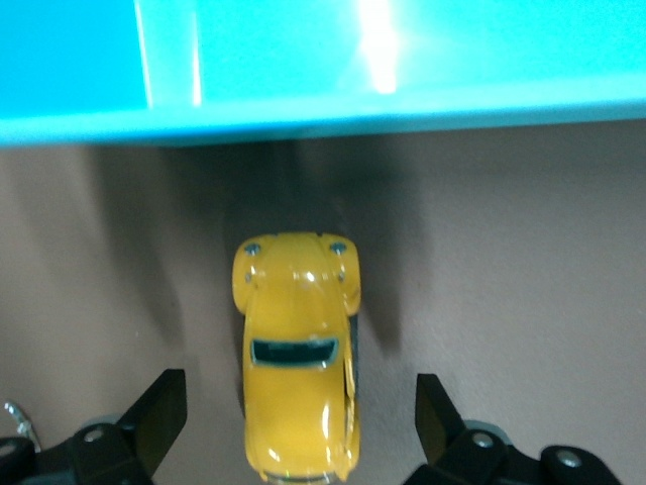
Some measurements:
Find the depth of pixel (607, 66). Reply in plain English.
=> Around 14.5 centimetres.
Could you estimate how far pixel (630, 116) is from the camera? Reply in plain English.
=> The camera is 13.8 centimetres from pixel (630, 116).
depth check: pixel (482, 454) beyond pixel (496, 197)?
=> no
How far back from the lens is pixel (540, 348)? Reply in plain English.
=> Estimated at 16.6 centimetres.
